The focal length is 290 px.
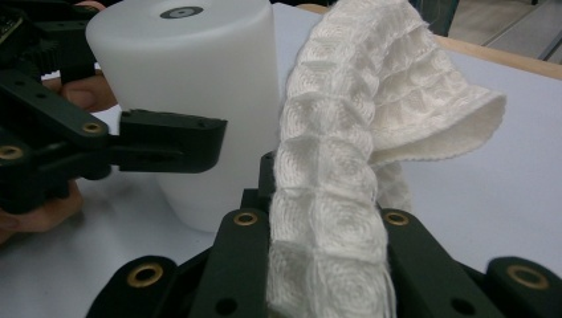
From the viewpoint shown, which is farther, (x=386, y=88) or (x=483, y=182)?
(x=483, y=182)

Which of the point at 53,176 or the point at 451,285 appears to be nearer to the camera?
the point at 451,285

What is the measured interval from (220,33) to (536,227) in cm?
21.0

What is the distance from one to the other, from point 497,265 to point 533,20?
294.3 cm

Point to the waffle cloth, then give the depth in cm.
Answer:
[345, 192], 6.9 cm

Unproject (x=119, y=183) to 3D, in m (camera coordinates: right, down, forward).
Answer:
(-0.126, 0.020, 0.226)

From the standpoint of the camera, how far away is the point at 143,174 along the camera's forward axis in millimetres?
231

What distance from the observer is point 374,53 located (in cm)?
9.4

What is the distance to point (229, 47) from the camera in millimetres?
115

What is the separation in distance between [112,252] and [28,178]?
92 millimetres

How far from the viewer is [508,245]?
16.6 cm

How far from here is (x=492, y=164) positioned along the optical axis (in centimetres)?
21.2

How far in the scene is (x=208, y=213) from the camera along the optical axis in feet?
0.570

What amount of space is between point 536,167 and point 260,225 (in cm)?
23.3

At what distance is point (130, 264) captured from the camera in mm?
62

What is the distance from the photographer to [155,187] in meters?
0.220

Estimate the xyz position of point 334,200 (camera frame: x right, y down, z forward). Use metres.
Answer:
(0.013, 0.010, 0.067)

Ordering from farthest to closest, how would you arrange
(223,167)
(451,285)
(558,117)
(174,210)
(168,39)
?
1. (558,117)
2. (174,210)
3. (223,167)
4. (168,39)
5. (451,285)
